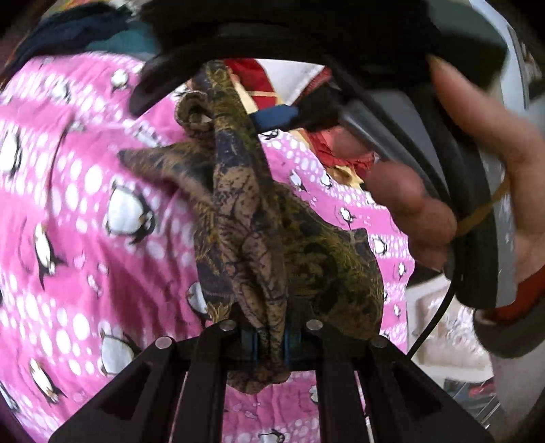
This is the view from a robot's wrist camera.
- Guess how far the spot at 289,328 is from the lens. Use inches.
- Approx. 3.1 in
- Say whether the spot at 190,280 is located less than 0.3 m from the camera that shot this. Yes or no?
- Yes
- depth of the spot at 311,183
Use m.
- Approx. 0.425 m
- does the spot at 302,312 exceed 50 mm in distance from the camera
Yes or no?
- Yes
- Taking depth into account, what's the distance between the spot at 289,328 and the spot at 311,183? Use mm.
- Approx. 378 mm
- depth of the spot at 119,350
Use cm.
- Approx. 12.9 cm
